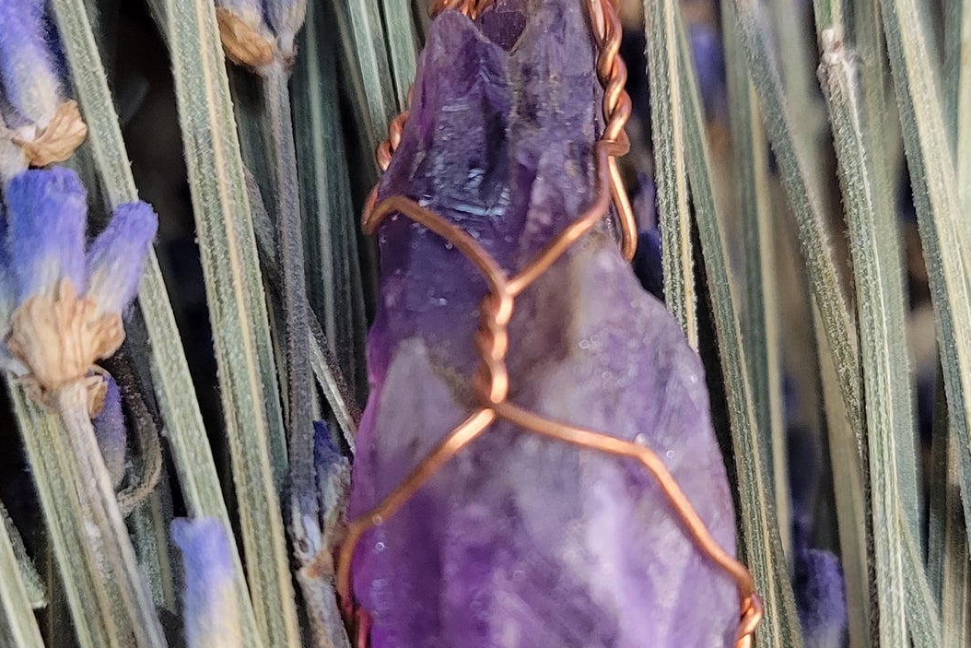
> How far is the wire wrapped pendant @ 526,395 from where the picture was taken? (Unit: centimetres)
~6.4 centimetres
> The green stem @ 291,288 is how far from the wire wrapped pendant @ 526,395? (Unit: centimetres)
~1.2 centimetres
